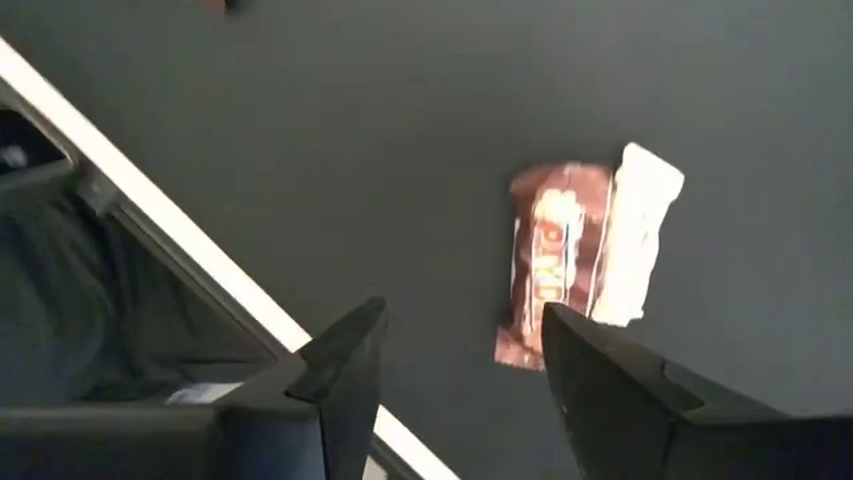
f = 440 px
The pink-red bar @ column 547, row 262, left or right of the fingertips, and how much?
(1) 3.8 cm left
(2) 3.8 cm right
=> (2) 3.8 cm right
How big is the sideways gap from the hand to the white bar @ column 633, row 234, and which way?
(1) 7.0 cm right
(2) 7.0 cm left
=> (1) 7.0 cm right
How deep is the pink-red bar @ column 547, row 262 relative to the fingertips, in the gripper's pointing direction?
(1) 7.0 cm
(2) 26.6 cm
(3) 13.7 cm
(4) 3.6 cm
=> (1) 7.0 cm
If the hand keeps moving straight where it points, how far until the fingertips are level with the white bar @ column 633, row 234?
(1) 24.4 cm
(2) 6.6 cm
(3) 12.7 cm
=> (2) 6.6 cm
